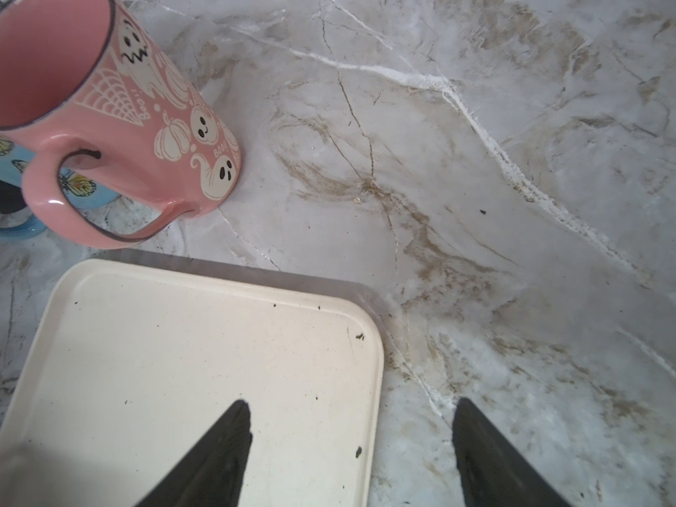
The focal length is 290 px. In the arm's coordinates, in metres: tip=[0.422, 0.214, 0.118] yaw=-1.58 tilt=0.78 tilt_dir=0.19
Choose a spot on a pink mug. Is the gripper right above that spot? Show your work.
Pink mug: at (83, 117)
Going straight down, the gripper lands at: (375, 381)
Offset right in the picture ≈ -0.122 m
Offset up in the picture ≈ 0.116 m
Picture right, in the arm's axes = (cos(yaw), sin(yaw)) = (cos(-1.58), sin(-1.58)) = (-0.009, -1.000)
Picture up, in the arm's axes = (-sin(yaw), cos(yaw)) = (1.000, -0.009)
Move = offset right × picture right + offset up × picture up = -0.122 × (-0.009, -1.000) + 0.116 × (1.000, -0.009) = (0.117, 0.121) m
Target = tip + move = (0.422, 0.214) + (0.117, 0.121) = (0.539, 0.335) m
Distance to move = √(0.117² + 0.121²) = 0.168 m
Lined up (within 0.02 m)? 0.168 ≥ 0.02, so no
